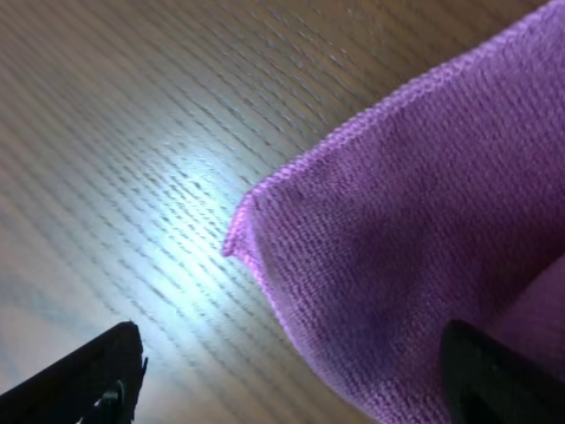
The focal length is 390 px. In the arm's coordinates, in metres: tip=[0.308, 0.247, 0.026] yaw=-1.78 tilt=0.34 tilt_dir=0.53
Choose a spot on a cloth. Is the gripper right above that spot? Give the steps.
Cloth: at (469, 210)
Where the gripper would land: (303, 312)
Offset right in the image ≈ 0.046 m
Offset up in the image ≈ 0.032 m
Image right, in the arm's axes = (cos(yaw), sin(yaw)) = (cos(-1.78), sin(-1.78)) = (-0.208, -0.978)
Image up, in the arm's axes = (-sin(yaw), cos(yaw)) = (0.978, -0.208)
Move = offset right * image right + offset up * image up = 0.046 * (-0.208, -0.978) + 0.032 * (0.978, -0.208) = (0.022, -0.052) m
New position = tip + move = (0.308, 0.247) + (0.022, -0.052) = (0.330, 0.195) m
Distance to move = sqrt(0.022^2 + (-0.052)^2) = 0.056 m
Lined up (within 0.02 m)? 0.056 >= 0.02, so no
